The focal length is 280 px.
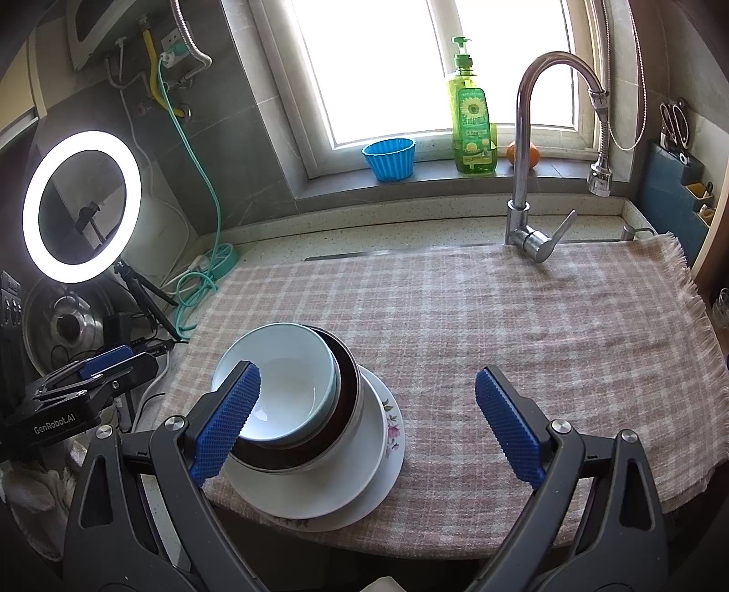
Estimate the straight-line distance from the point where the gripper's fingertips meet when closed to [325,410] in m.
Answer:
0.08

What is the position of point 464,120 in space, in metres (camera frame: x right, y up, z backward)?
(0.182, 0.309, -0.428)

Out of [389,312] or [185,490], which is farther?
[389,312]

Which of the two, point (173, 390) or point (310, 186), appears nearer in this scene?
point (173, 390)

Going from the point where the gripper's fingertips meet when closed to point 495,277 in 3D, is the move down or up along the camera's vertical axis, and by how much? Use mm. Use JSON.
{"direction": "up", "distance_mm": 52}

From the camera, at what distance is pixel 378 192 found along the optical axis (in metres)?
0.56

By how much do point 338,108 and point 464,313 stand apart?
54.6 centimetres

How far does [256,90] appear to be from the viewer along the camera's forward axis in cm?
43.5

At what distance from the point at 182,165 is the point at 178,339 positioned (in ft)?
1.41

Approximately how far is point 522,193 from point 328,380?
365 millimetres

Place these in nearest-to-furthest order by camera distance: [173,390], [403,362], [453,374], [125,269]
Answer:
1. [453,374]
2. [403,362]
3. [173,390]
4. [125,269]

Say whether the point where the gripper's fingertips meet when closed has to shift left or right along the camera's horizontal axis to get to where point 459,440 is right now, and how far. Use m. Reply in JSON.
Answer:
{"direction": "right", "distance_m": 0.095}

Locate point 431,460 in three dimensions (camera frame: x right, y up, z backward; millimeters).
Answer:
(66, -172, -237)

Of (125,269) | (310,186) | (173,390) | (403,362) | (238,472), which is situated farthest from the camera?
(310,186)

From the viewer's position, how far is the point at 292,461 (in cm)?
17.4

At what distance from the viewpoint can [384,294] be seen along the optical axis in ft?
1.34

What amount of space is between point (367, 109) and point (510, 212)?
1.366ft

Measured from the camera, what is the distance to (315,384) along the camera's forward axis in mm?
214

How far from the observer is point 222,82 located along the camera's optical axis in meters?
0.40

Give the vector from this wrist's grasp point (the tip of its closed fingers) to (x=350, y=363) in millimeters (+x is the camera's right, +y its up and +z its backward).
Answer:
(-13, -25, -94)

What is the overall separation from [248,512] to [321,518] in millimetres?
104

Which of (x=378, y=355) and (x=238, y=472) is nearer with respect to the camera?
(x=238, y=472)

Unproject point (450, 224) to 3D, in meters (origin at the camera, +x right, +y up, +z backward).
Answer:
(0.174, 0.130, -0.549)

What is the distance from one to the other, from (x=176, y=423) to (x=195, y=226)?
0.80m

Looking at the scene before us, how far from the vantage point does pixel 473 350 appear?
313 mm

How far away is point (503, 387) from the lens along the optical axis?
9.1cm

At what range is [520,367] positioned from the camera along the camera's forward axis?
0.28 metres
